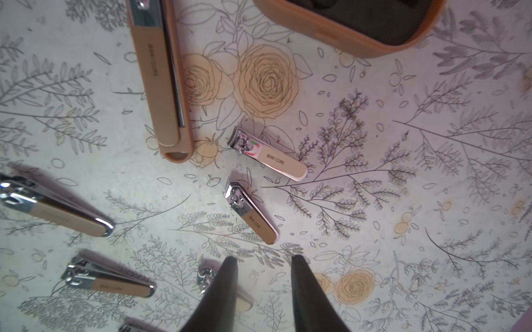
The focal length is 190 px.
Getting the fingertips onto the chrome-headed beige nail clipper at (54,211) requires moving 4.9 inches left, 0.6 inches up and 0.9 inches forward.
